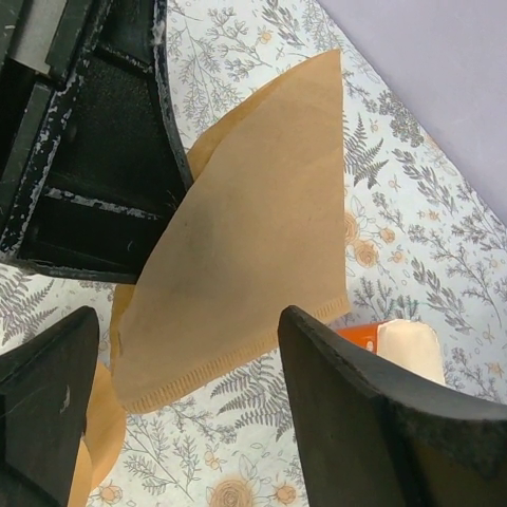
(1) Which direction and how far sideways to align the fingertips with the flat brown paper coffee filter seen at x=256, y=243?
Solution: right by 2.4 centimeters
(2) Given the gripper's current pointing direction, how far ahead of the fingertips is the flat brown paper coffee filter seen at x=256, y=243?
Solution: 2.8 centimeters
